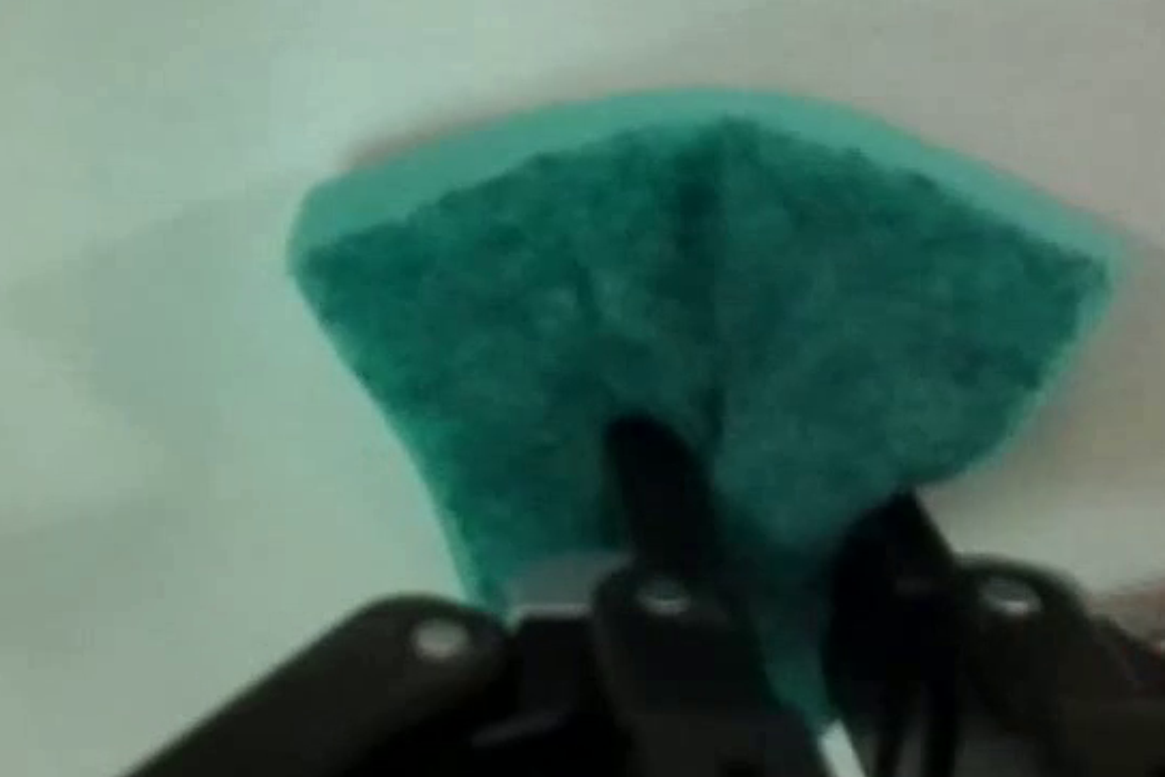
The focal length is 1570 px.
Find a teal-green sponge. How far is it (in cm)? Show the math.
Pixel: (702, 260)
Opposite edges: (294, 234), (981, 459)
Size in the image = √((981 − 294)² + (459 − 234)²) = 723 px
Real size ≈ 7.5 cm
Distance from the camera = focal length × real size / size in the image = 1570 × 7.5 / 723 = 16.3 cm
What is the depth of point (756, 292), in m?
0.158
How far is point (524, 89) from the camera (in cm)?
16.9
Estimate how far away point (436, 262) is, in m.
0.164
